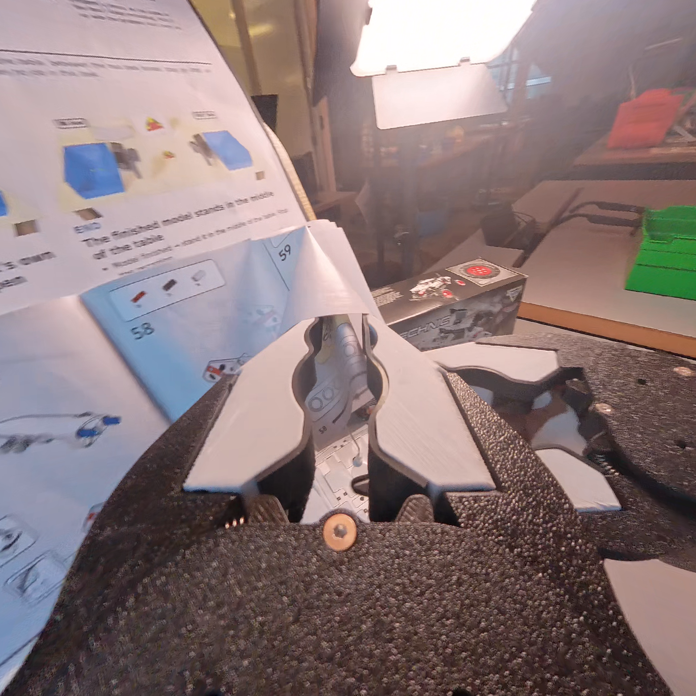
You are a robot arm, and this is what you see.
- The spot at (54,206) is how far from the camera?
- approximately 5.5 inches
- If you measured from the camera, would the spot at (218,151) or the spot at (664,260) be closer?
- the spot at (218,151)
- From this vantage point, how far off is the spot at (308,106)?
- approximately 147.6 inches
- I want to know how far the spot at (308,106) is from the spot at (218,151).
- approximately 183.4 inches
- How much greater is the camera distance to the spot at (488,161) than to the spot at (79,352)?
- approximately 80.3 inches
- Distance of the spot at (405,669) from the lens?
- approximately 1.5 inches
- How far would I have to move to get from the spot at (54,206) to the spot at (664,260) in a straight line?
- approximately 29.4 inches
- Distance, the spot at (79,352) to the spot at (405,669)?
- approximately 6.8 inches
